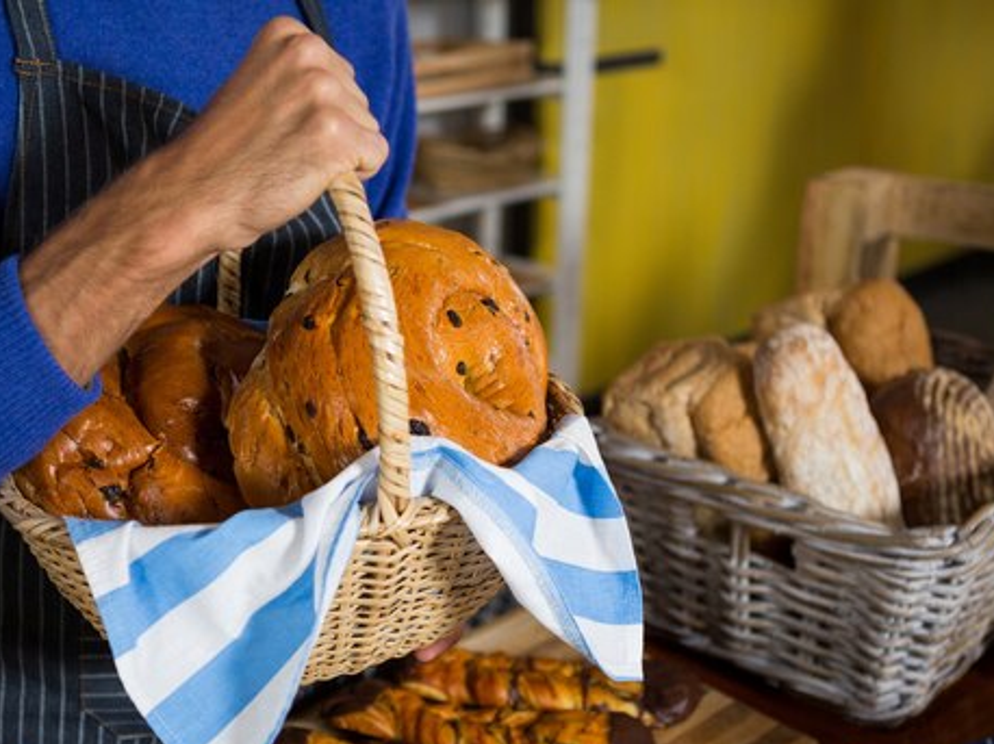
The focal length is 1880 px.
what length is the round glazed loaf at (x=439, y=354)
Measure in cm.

Approx. 16.4cm.

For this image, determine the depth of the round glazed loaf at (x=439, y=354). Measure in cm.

Approx. 93.8cm.

